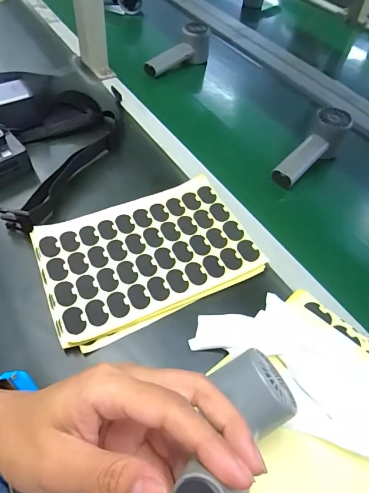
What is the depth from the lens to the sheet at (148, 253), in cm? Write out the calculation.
Edge pixels: (45, 297), (247, 233)
Actual size parallel to the image plane ≈ 23.7 cm
Size in the image = √((247 - 45)² + (297 - 233)²) = 212 px
Focal length ≈ 350 px
Distance from the camera = focal length × actual size / size in the image = 350 × 23.7 / 212 = 39.1 cm
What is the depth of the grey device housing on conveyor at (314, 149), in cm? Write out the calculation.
Edge pixels: (343, 110), (284, 188)
Actual size parallel to the image plane ≈ 14.0 cm
Size in the image = √((343 - 284)² + (188 - 110)²) = 98 px
Distance from the camera = focal length × actual size / size in the image = 350 × 14.0 / 98 = 50.0 cm
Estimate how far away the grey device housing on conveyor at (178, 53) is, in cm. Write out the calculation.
Edge pixels: (152, 77), (206, 25)
Actual size parallel to the image plane ≈ 14.6 cm
Size in the image = √((206 - 152)² + (77 - 25)²) = 75 px
Distance from the camera = focal length × actual size / size in the image = 350 × 14.6 / 75 = 68.1 cm
